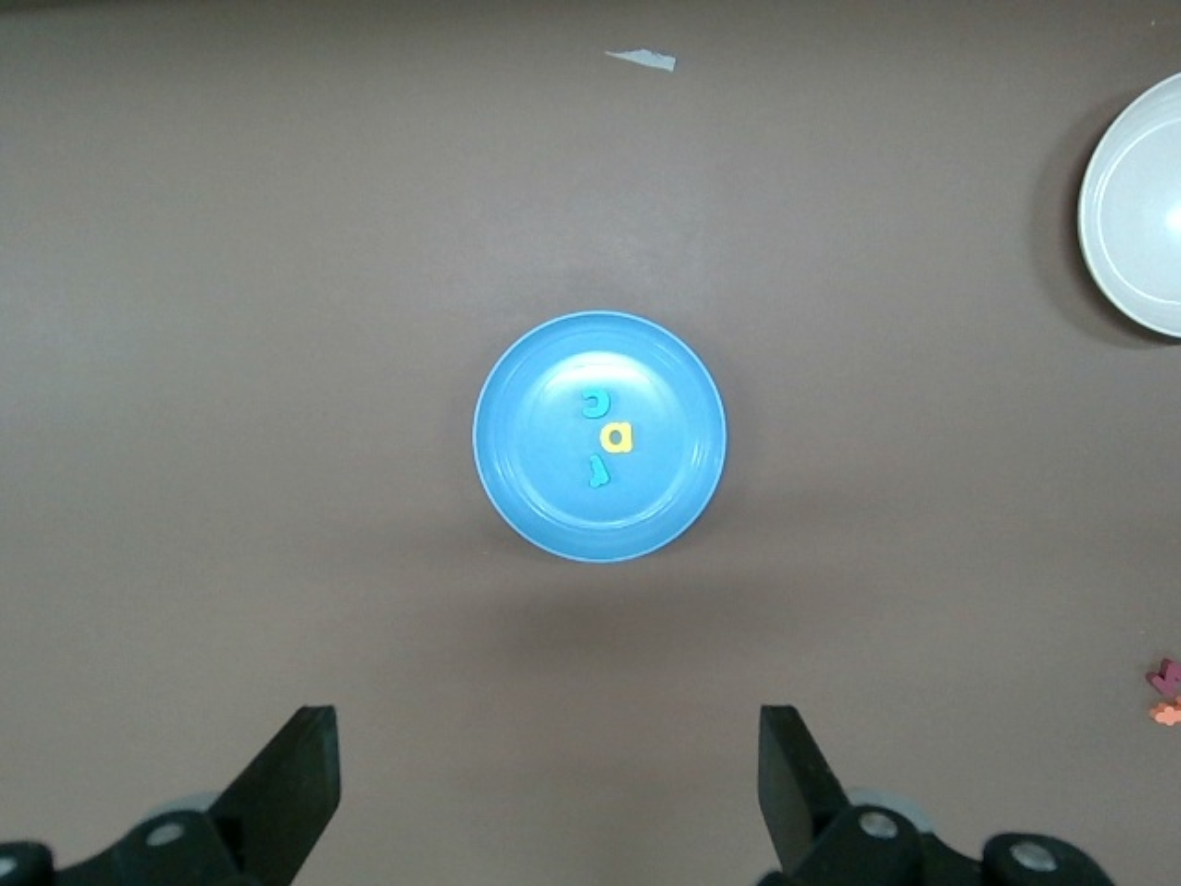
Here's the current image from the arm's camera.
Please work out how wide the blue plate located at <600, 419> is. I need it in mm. Around 197 mm across.
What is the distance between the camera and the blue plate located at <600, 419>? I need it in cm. Close to 57.7 cm.
